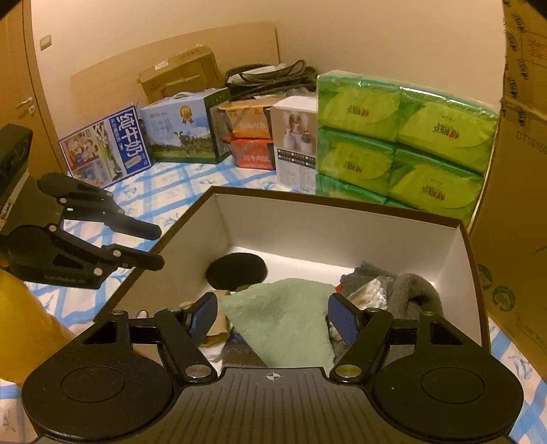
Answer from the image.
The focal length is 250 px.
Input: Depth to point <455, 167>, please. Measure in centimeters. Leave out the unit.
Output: 25.4
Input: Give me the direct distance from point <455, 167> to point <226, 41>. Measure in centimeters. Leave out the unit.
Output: 155.3
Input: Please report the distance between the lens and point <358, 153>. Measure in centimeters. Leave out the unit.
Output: 35.1
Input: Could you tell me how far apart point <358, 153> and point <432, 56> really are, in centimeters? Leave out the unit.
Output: 67.2
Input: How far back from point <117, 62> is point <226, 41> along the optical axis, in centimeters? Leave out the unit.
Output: 20.6
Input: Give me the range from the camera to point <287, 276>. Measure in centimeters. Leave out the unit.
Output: 36.5
